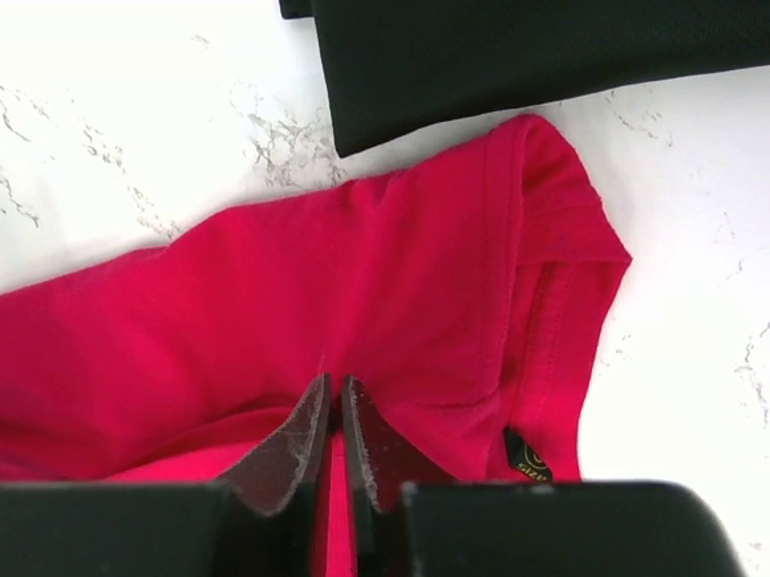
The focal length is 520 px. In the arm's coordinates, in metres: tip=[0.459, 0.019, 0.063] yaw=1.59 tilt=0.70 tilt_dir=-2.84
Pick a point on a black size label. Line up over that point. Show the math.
Black size label: pixel (523, 458)
Where the gripper would land: (360, 359)
Gap right in the image ~ 0.056 m
Gap up in the image ~ -0.032 m
Image right, in the arm's axes = (cos(yaw), sin(yaw)) = (cos(1.59), sin(1.59)) = (-0.019, 1.000)
Image up, in the arm's axes = (-sin(yaw), cos(yaw)) = (-1.000, -0.019)
Move = gap right * image right + gap up * image up = 0.056 * (-0.019, 1.000) + (-0.032) * (-1.000, -0.019) = (0.031, 0.057) m
Target = tip + move = (0.459, 0.019) + (0.031, 0.057) = (0.490, 0.076) m
Distance to move = sqrt(0.031**2 + 0.057**2) = 0.065 m
Lined up before moving (within 0.02 m)? 0.065 >= 0.02, so no
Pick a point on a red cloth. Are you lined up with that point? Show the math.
Red cloth: pixel (453, 281)
Where the gripper would land: (360, 359)
Gap right in the image ~ 0.031 m
Gap up in the image ~ 0.028 m
Image right, in the arm's axes = (cos(yaw), sin(yaw)) = (cos(1.59), sin(1.59)) = (-0.019, 1.000)
Image up, in the arm's axes = (-sin(yaw), cos(yaw)) = (-1.000, -0.019)
Move = gap right * image right + gap up * image up = 0.031 * (-0.019, 1.000) + 0.028 * (-1.000, -0.019) = (-0.029, 0.030) m
Target = tip + move = (0.459, 0.019) + (-0.029, 0.030) = (0.430, 0.049) m
Distance to move = sqrt((-0.029)**2 + 0.030**2) = 0.042 m
Lined up (within 0.02 m)? 0.042 >= 0.02, so no
